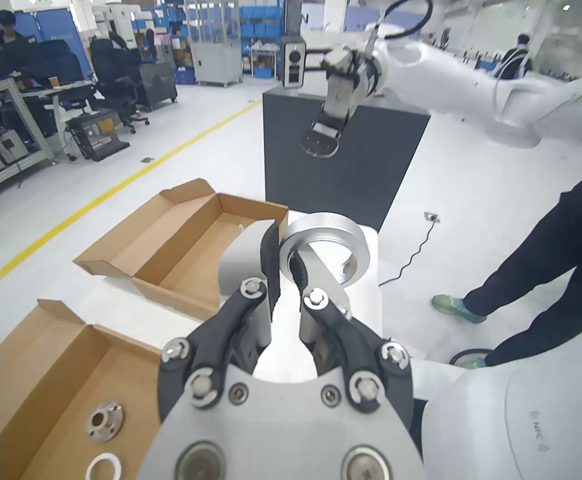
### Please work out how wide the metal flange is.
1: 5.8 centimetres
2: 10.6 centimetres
1

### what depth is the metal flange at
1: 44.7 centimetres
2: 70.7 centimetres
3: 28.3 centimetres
3

